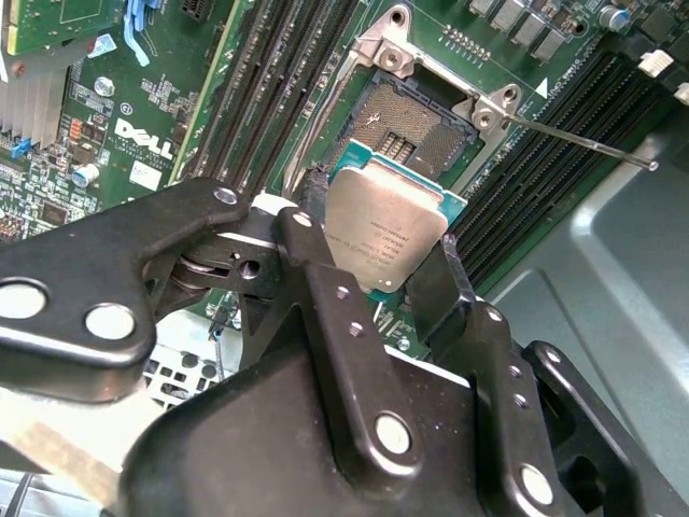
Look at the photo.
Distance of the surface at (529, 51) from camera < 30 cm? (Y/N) Y.
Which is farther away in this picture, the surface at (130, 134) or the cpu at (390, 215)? The surface at (130, 134).
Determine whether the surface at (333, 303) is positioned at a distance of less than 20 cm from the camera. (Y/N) Y.
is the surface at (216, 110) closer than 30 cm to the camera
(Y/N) Y.
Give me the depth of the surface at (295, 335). About 9.0 cm.
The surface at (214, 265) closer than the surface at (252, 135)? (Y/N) Y.
